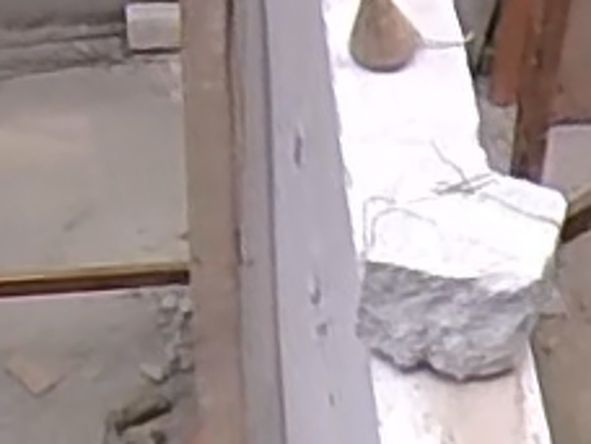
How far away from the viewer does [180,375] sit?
2.756 meters

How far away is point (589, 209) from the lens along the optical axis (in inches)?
103.39

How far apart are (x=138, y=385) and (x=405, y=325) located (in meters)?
2.170

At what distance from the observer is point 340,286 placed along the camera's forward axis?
2.888ft

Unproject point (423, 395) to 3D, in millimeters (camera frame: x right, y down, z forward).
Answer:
(57, 77, 650)

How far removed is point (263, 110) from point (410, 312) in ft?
3.528

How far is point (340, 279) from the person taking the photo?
88.4cm

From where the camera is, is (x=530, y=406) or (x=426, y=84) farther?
(x=426, y=84)

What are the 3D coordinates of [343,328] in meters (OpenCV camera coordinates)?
(0.028, 0.062, 0.857)

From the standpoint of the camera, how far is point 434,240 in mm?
635

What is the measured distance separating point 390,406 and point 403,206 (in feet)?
0.289

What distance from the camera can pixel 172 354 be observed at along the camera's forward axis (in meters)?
2.811

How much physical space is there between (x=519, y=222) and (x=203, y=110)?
2.464ft

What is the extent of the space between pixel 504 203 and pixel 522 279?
3.7 centimetres

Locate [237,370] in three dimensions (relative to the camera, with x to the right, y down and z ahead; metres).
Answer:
(-0.055, 0.138, 1.376)

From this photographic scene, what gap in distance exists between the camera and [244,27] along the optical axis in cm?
165.9

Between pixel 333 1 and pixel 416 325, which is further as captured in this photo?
pixel 333 1

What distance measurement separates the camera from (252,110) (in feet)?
5.567

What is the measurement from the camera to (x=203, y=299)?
4.445 ft

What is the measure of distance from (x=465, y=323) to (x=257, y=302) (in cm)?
115.0
